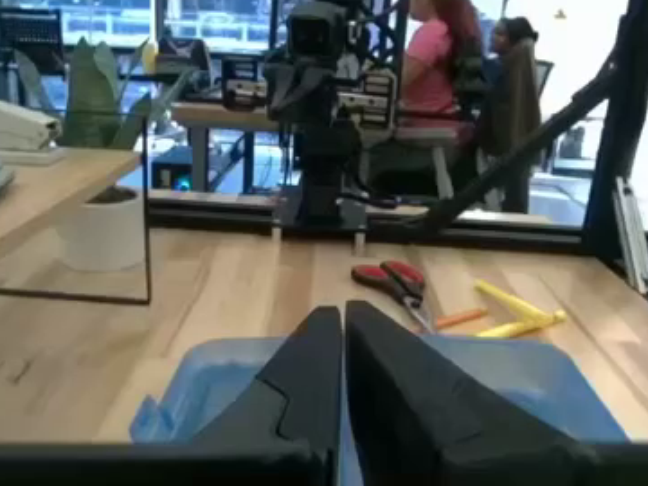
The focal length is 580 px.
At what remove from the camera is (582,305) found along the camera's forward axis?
0.632m

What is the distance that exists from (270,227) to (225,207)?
0.274 feet

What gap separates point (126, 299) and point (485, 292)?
1.228ft

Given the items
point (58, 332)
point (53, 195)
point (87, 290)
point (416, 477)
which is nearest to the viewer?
point (416, 477)

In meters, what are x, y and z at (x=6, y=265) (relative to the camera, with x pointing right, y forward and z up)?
(-0.343, 0.605, -0.024)

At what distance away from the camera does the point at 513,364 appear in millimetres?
456

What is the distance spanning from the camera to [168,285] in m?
0.599

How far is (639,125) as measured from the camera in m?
0.719

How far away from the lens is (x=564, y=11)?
4.006 m

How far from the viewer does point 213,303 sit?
566 millimetres

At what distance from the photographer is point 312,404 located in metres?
0.067

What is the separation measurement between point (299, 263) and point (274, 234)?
0.303 feet

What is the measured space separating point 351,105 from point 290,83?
0.094 m

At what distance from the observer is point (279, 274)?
649mm

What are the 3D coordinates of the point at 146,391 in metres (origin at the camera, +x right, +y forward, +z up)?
(-0.130, 0.422, -0.109)

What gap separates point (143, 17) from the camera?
3958 mm

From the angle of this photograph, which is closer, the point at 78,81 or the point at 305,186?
the point at 78,81

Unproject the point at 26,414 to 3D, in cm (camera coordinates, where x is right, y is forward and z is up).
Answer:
(-20.1, 38.2, -11.6)

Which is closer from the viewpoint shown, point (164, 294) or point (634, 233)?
point (164, 294)

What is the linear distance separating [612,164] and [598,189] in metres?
0.036

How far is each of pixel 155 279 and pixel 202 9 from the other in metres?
3.800

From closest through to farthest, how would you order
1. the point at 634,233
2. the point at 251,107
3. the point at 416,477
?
1. the point at 416,477
2. the point at 634,233
3. the point at 251,107

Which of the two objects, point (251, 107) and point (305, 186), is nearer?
point (305, 186)
